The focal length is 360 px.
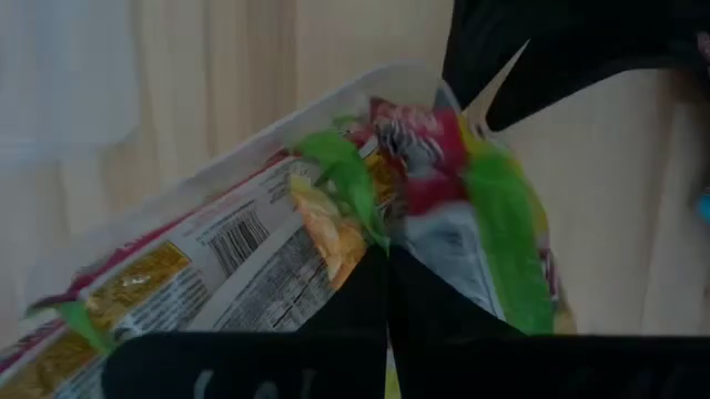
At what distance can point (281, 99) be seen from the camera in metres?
0.221

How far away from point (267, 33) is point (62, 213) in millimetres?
167

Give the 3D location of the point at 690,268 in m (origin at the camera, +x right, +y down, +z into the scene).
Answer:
(0.257, 0.050, 0.275)

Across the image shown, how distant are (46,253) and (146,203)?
72mm

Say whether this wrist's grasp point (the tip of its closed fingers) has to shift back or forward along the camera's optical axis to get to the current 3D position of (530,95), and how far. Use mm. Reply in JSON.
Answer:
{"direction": "forward", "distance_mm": 39}

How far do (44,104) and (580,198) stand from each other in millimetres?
348

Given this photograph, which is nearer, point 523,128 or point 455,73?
point 455,73

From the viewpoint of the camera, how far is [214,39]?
21.1 cm

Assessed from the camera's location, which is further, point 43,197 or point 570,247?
point 570,247

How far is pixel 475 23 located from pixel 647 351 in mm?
124

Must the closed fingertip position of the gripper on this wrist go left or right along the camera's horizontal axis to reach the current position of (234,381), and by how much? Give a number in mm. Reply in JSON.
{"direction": "left", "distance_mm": 22}

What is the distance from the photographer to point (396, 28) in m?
0.221

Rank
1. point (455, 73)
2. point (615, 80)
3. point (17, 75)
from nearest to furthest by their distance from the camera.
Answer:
point (455, 73), point (17, 75), point (615, 80)

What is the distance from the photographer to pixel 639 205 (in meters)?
0.261

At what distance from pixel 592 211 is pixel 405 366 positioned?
0.783ft

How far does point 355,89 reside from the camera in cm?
22.4

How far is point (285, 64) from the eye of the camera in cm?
21.7

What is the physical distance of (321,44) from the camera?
0.218m

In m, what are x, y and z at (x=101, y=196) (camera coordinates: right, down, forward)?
(-0.158, -0.004, 0.219)

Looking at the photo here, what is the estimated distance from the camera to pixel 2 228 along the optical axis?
0.707 ft

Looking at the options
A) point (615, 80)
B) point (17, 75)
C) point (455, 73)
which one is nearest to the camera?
point (455, 73)

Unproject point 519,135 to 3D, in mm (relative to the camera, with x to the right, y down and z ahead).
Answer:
(109, -46, 241)

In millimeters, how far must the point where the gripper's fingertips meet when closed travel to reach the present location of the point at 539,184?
184

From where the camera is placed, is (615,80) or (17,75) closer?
(17,75)

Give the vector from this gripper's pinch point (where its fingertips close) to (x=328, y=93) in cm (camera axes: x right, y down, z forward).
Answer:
(-2.8, -8.7, 11.3)

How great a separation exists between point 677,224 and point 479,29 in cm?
25.1

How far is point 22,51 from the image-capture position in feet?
0.658
